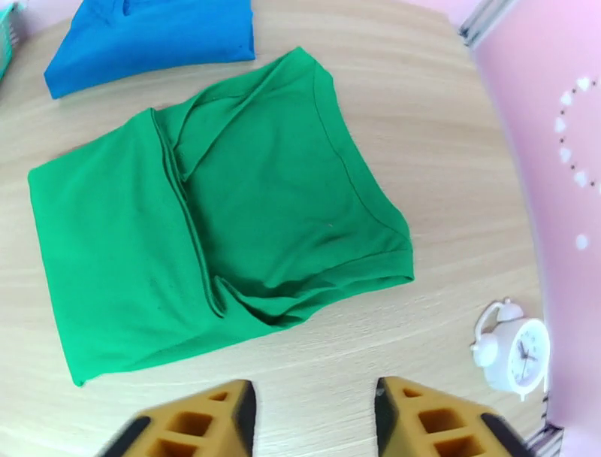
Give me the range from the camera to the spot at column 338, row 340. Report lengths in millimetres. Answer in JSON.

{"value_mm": 265}

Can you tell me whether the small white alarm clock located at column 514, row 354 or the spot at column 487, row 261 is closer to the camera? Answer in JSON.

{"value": "small white alarm clock located at column 514, row 354"}

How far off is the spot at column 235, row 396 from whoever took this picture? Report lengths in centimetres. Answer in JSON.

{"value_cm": 7.6}

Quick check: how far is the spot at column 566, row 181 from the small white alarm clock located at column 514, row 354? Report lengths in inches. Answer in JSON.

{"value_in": 10.9}

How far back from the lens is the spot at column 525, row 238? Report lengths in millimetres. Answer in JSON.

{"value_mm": 338}

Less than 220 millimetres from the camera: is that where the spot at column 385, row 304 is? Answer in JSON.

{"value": false}

